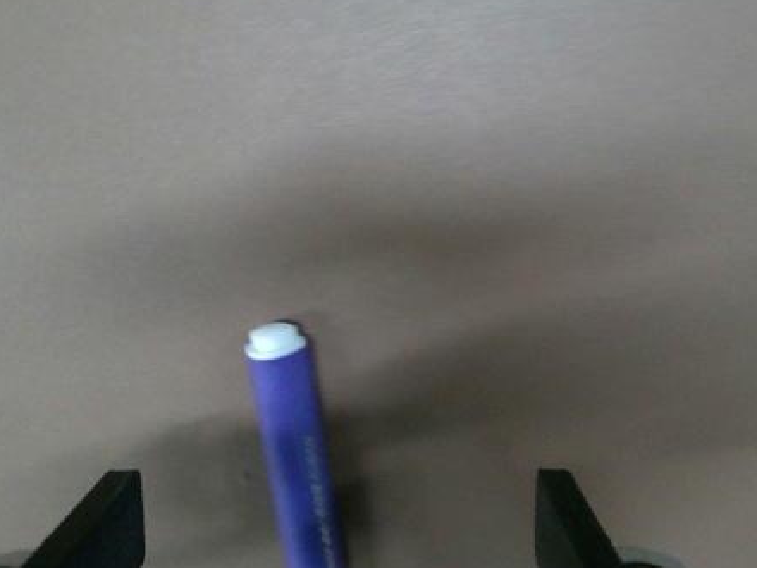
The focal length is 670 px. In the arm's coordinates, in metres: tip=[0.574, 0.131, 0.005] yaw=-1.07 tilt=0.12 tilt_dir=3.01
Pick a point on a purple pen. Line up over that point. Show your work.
Purple pen: at (300, 484)
Where the gripper would land: (345, 462)
Offset right in the picture: about -0.011 m
Offset up in the picture: about -0.001 m
Picture right, in the arm's axes = (cos(yaw), sin(yaw)) = (cos(-1.07), sin(-1.07)) = (0.480, -0.877)
Picture up, in the arm's axes = (-sin(yaw), cos(yaw)) = (0.877, 0.480)
Move = offset right * picture right + offset up * picture up = -0.011 * (0.480, -0.877) + (-0.001) * (0.877, 0.480) = (-0.006, 0.009) m
New position = tip + move = (0.574, 0.131) + (-0.006, 0.009) = (0.568, 0.140) m
Distance to move = sqrt((-0.006)^2 + 0.009^2) = 0.011 m
Lined up already (within 0.02 m)? 0.011 < 0.02, so yes
